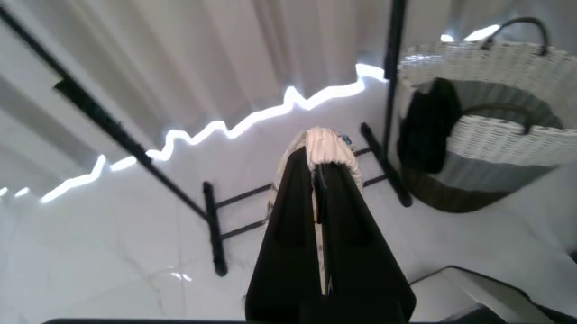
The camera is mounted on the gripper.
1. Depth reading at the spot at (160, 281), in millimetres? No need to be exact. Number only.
1093
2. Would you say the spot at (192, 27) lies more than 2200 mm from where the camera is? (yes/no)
No
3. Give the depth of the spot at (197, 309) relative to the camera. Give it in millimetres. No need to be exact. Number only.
1013
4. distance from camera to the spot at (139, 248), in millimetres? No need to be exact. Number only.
1177
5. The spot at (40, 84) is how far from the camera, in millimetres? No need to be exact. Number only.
1071
